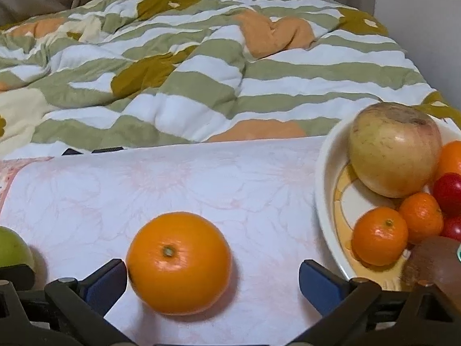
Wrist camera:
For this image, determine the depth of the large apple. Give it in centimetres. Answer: 16.3
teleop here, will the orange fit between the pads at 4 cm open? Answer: nope
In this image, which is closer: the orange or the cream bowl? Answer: orange
